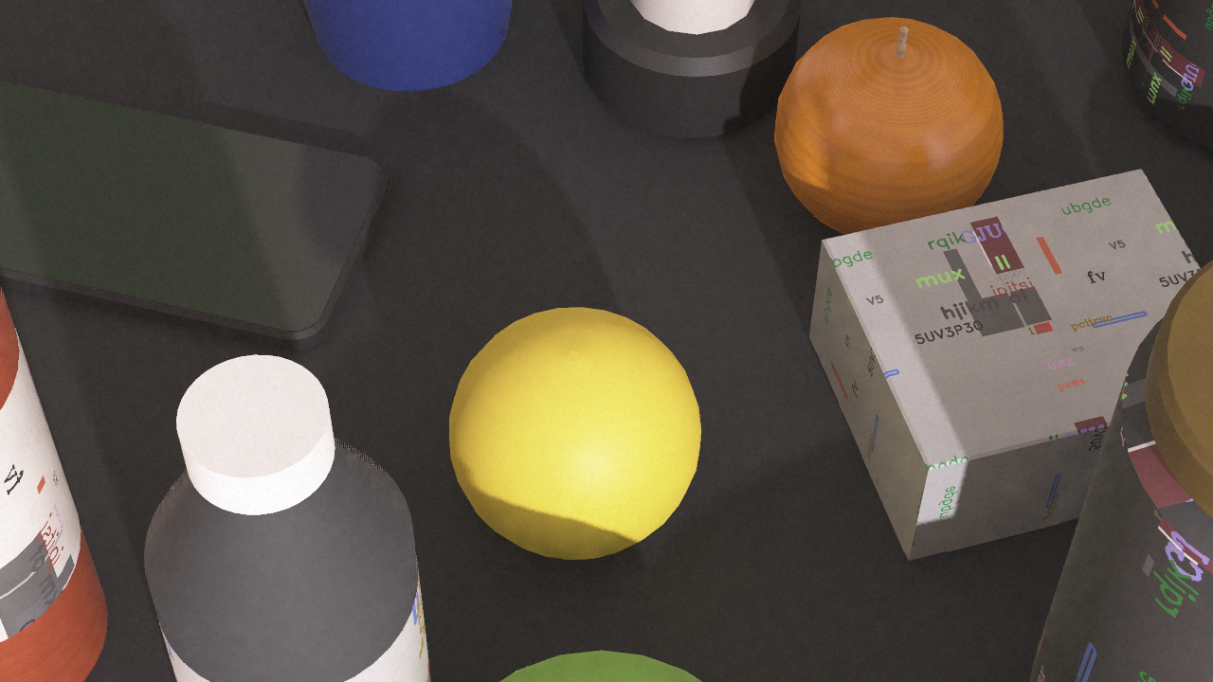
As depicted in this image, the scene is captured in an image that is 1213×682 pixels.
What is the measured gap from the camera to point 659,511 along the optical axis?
564 millimetres

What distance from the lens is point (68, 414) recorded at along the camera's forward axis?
2.046 feet

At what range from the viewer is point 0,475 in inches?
19.42

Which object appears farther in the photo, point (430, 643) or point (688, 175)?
point (688, 175)

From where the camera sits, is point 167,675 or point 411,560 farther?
point 167,675

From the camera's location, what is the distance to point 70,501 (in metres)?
0.541

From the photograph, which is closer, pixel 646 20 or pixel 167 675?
pixel 167 675

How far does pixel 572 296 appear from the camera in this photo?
65.1cm

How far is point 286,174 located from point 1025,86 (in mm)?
238

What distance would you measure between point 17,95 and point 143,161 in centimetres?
5.1

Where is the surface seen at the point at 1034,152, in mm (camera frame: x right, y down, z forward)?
(134, -59, 688)

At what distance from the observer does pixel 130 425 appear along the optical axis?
0.621 metres

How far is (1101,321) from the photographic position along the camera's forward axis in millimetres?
589

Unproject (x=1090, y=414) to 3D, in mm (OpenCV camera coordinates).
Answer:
(126, 19, 570)

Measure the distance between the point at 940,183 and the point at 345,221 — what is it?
177 mm

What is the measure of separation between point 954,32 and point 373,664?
1.130 ft

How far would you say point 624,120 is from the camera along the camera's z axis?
690 mm
